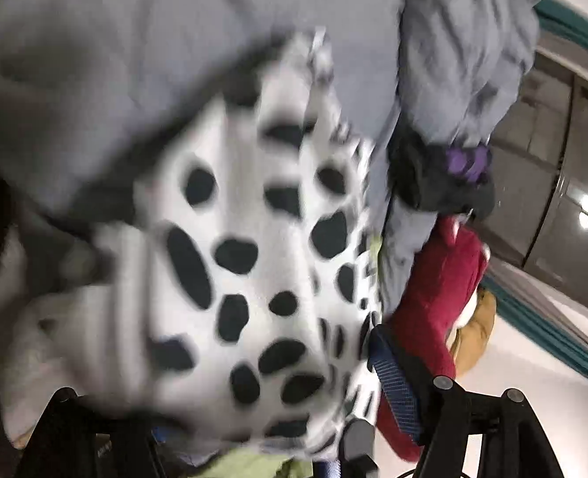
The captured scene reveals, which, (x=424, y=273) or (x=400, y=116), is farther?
(x=424, y=273)

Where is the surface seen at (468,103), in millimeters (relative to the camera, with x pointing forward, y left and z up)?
(313, -265, 211)

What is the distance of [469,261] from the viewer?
509 millimetres

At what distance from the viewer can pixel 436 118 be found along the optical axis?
1.097ft

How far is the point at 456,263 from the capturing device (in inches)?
20.38

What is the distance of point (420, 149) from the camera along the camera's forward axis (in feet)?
1.159

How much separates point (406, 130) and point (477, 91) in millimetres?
146

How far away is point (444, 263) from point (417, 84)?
385 millimetres

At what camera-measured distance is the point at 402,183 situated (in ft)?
1.386

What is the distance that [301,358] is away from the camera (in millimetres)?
93

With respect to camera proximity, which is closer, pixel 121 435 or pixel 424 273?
pixel 121 435

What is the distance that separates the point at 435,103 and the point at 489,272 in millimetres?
1387

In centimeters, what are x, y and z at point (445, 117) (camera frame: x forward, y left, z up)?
(33.1, -22.6, 18.5)

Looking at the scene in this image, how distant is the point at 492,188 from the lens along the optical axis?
42.7 cm

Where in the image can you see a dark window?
(578, 218)

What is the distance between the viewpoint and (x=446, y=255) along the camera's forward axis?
1.734 ft

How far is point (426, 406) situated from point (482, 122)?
458 mm

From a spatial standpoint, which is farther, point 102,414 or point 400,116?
point 400,116
